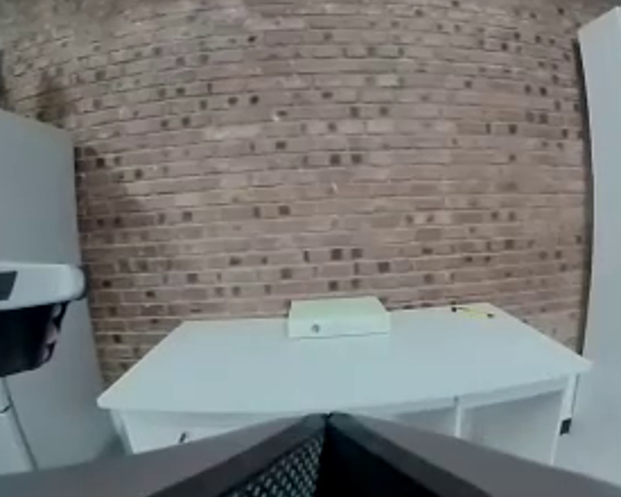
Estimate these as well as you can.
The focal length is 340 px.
> What distance separates pixel (226,292) from pixel (371,138) (centimetres)? Roughly is fine.
I get 80 centimeters.
> Find the depth of pixel (111,190). (Unit: centimetres) Roughly is fine.
It's 124 centimeters away.
> What's the straight distance from pixel (477,28) over to pixel (111,190) (centimetres)? Roughly is fine.
Straight line: 160 centimeters.
> What's the depth of pixel (145,292) in this frame (centimetres)? Roughly is fine.
Estimated at 129 centimeters.
> Measure how far pixel (145,292) and pixel (71,367) are from each other. (Unit: centimetres) Roughly is fine.
Somewhere around 40 centimeters.
> How far away does pixel (538,202) sit from the point where this was shot (centimetres)? Roughly is fine.
Close to 125 centimeters.
